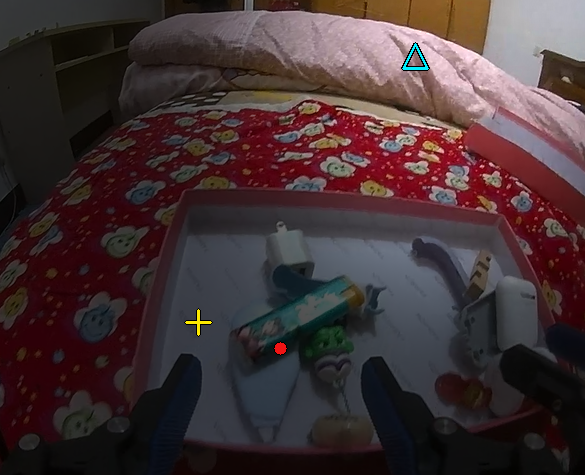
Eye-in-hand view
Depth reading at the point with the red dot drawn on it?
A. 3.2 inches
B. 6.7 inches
B
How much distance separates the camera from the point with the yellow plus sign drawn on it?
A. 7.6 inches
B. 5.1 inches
A
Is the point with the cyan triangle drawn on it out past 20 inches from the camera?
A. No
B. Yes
B
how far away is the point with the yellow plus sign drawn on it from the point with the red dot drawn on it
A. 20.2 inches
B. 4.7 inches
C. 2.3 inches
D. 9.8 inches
C
